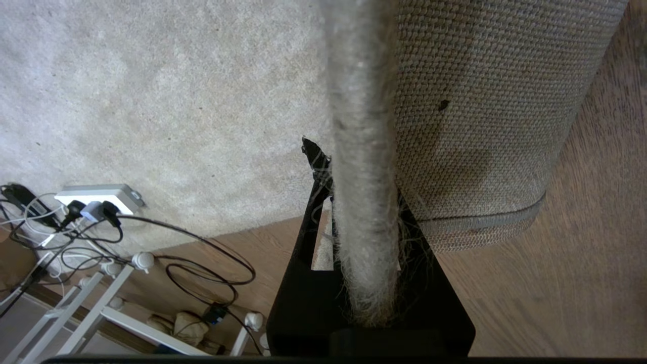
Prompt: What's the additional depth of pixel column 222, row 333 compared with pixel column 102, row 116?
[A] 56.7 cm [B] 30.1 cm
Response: A

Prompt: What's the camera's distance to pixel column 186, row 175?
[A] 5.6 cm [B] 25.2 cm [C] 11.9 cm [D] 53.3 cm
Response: D

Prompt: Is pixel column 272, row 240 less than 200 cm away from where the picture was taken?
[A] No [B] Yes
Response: B

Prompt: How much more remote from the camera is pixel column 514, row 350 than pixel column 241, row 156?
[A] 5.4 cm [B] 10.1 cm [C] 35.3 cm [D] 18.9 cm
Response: D

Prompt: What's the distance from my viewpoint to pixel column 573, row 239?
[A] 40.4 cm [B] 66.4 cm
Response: A

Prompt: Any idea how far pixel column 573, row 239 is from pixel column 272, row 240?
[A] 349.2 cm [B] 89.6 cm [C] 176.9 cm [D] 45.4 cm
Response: D

